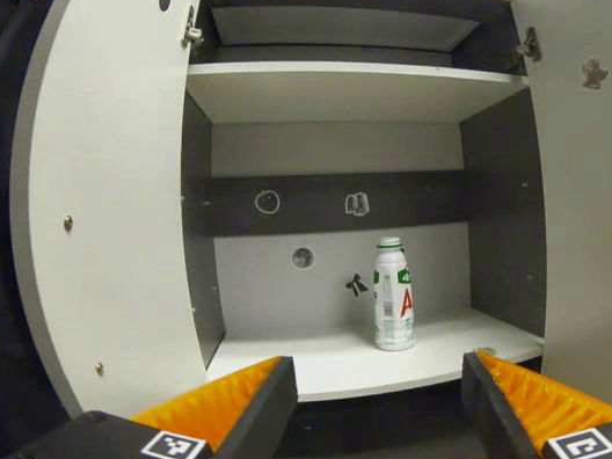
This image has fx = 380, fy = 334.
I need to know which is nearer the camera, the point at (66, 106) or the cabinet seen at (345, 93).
point at (66, 106)
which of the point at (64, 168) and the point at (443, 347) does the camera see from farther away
point at (443, 347)
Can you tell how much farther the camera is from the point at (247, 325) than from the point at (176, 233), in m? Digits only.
0.299
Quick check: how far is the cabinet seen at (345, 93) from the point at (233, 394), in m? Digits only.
0.504
